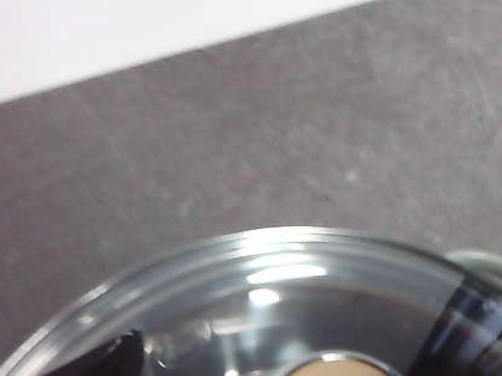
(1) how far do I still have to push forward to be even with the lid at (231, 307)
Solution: 10.2 cm.
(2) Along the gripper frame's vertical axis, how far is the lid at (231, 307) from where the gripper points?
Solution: Down 4.4 cm.
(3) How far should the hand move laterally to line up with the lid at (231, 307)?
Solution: Left 4.3 cm.
